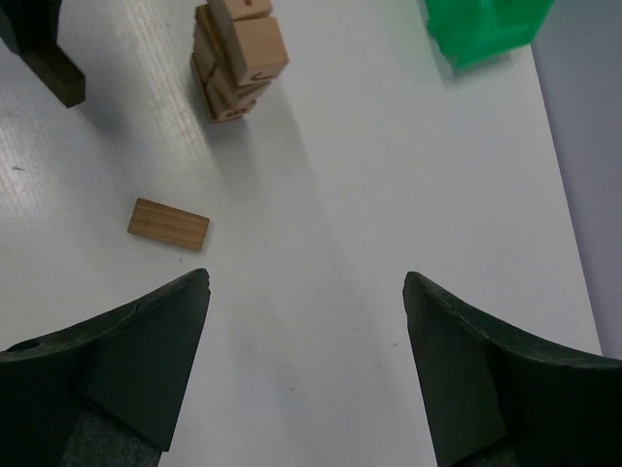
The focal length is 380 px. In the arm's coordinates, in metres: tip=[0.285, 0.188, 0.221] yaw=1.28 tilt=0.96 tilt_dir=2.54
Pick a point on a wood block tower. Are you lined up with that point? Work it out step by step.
Wood block tower: pixel (238, 53)
Going straight down, the gripper lands at: (223, 256)
Gap right in the picture ≈ -0.008 m (as if seen from straight overhead; perspective puts the point's pixel right of the landing spot)
Gap up in the picture ≈ 0.132 m
Picture right, in the arm's axes = (cos(yaw), sin(yaw)) = (cos(1.28), sin(1.28)) = (0.287, 0.958)
Picture up, in the arm's axes = (-sin(yaw), cos(yaw)) = (-0.958, 0.287)
Move = gap right × picture right + gap up × picture up = -0.008 × (0.287, 0.958) + 0.132 × (-0.958, 0.287) = (-0.129, 0.030) m
Target = tip + move = (0.285, 0.188) + (-0.129, 0.030) = (0.156, 0.218) m
Length of the move = √((-0.129)² + 0.030²) = 0.132 m
Lined up (within 0.02 m)? 0.132 ≥ 0.02, so no
